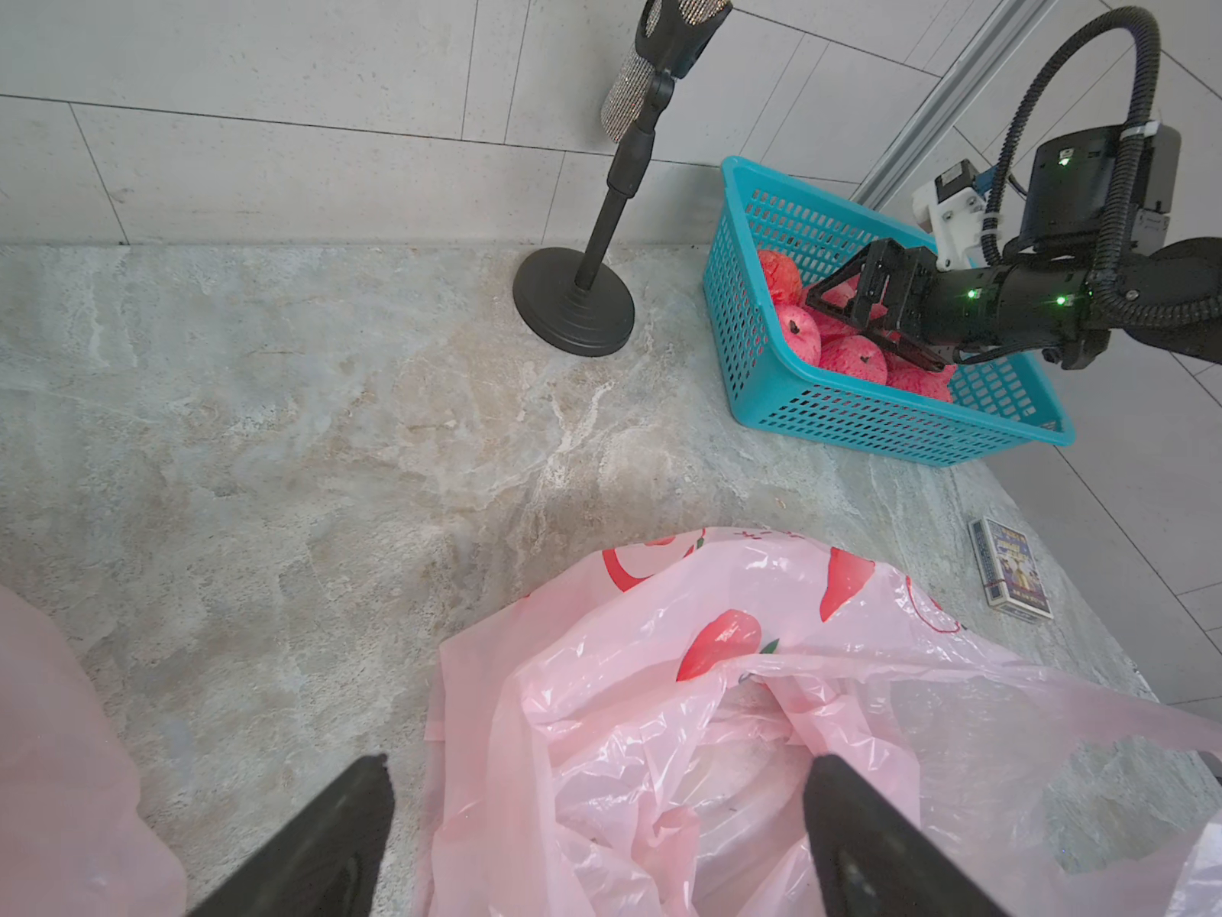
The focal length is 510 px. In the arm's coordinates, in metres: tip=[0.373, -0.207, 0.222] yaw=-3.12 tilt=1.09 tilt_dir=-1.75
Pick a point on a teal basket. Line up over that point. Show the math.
Teal basket: pixel (793, 399)
Where the gripper would land: (495, 802)
Offset right in the image: about 0.218 m
Offset up in the image: about 0.266 m
Image right, in the arm's axes = (cos(yaw), sin(yaw)) = (cos(-3.12), sin(-3.12)) = (-1.000, -0.022)
Image up, in the arm's axes = (-sin(yaw), cos(yaw)) = (0.022, -1.000)
Move = offset right * image right + offset up * image up = 0.218 * (-1.000, -0.022) + 0.266 * (0.022, -1.000) = (-0.212, -0.271) m
Goal = tip + move = (0.373, -0.207) + (-0.212, -0.271) = (0.161, -0.478) m
Length of the move = sqrt((-0.212)^2 + (-0.271)^2) = 0.344 m
Lined up before the move (within 0.02 m)? 0.344 >= 0.02, so no
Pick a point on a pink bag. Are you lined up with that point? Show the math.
Pink bag: pixel (641, 701)
Where the gripper would land: (495, 802)
Offset right in the image: about 0.060 m
Offset up in the image: about 0.036 m
Image right, in the arm's axes = (cos(yaw), sin(yaw)) = (cos(-3.12), sin(-3.12)) = (-1.000, -0.022)
Image up, in the arm's axes = (-sin(yaw), cos(yaw)) = (0.022, -1.000)
Move = offset right * image right + offset up * image up = 0.060 * (-1.000, -0.022) + 0.036 * (0.022, -1.000) = (-0.059, -0.037) m
Goal = tip + move = (0.373, -0.207) + (-0.059, -0.037) = (0.314, -0.244) m
Length of the move = sqrt((-0.059)^2 + (-0.037)^2) = 0.070 m
Lined up (within 0.02 m)? 0.070 >= 0.02, so no
